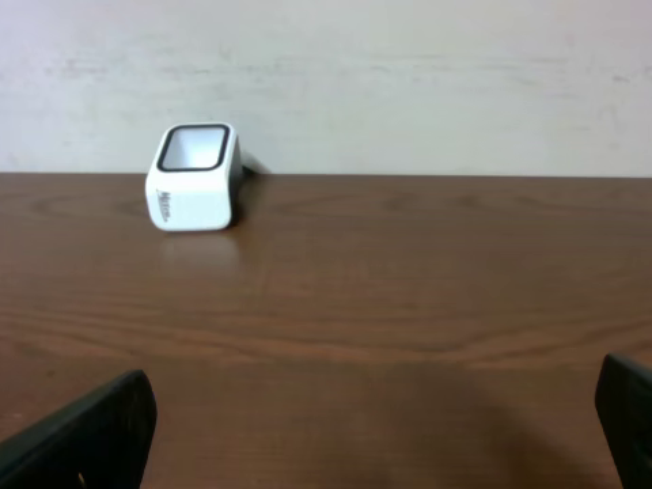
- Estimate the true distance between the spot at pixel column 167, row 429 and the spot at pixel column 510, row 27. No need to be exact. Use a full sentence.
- The segment joining the spot at pixel column 167, row 429 and the spot at pixel column 510, row 27 has a length of 52 centimetres.
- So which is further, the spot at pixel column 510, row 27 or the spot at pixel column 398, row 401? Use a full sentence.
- Of the spot at pixel column 510, row 27 and the spot at pixel column 398, row 401, the one farther from the camera is the spot at pixel column 510, row 27.
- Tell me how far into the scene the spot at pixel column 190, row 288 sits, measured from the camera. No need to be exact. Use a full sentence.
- From the viewpoint of this photo, the spot at pixel column 190, row 288 is 41 centimetres away.
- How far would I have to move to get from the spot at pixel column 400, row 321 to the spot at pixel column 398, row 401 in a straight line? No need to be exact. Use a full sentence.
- Between the spot at pixel column 400, row 321 and the spot at pixel column 398, row 401, the distance is 8 centimetres.
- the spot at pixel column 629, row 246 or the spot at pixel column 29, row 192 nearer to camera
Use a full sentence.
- Of the two, the spot at pixel column 629, row 246 and the spot at pixel column 29, row 192, the one nearest the camera is the spot at pixel column 629, row 246.
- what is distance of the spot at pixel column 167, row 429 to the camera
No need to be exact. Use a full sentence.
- From the viewpoint of this photo, the spot at pixel column 167, row 429 is 28 centimetres away.
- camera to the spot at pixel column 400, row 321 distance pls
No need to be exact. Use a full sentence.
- The spot at pixel column 400, row 321 sits 35 centimetres from the camera.
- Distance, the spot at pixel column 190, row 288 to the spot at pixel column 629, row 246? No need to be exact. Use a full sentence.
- From the spot at pixel column 190, row 288 to the spot at pixel column 629, row 246 it is 43 centimetres.
